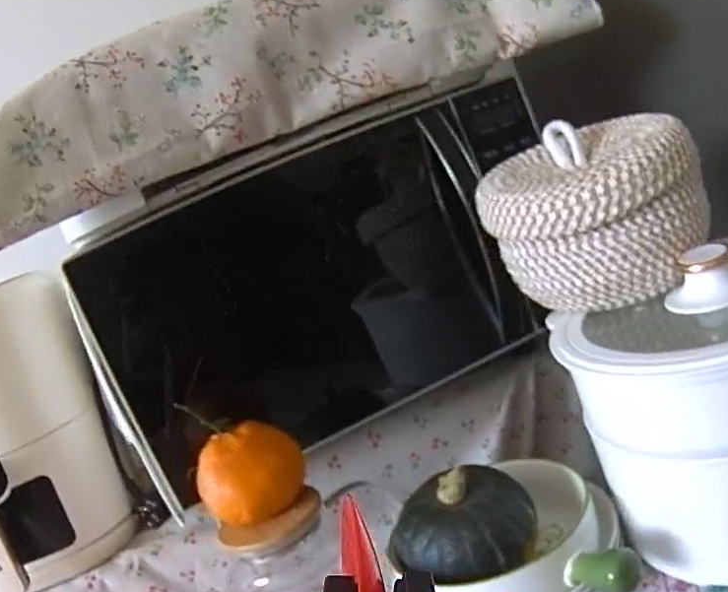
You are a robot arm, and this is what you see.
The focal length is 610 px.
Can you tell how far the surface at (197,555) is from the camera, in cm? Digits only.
66.6
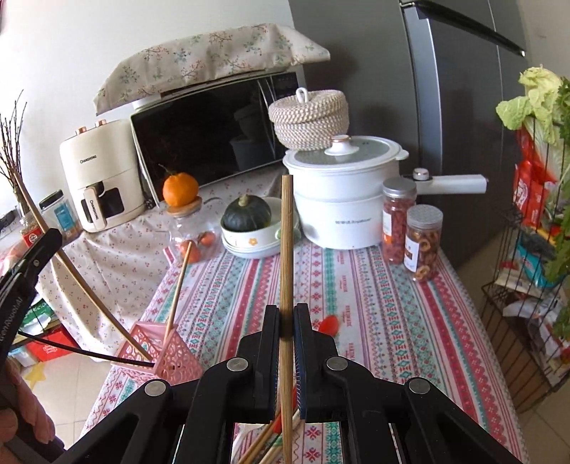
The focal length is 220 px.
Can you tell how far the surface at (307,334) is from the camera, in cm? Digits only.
9.6
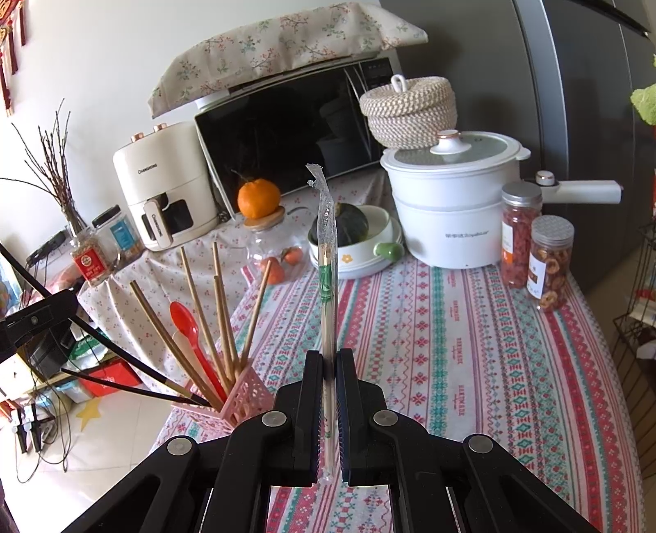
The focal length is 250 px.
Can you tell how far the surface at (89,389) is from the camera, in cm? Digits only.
88.1
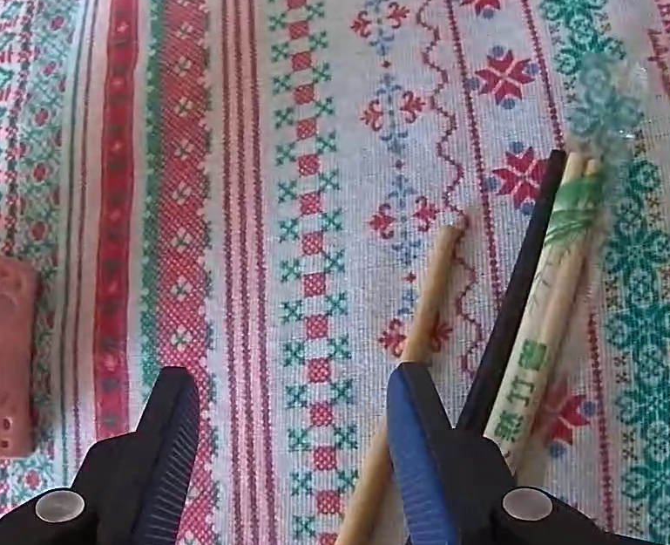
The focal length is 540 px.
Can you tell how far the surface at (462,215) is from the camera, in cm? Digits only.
15.8
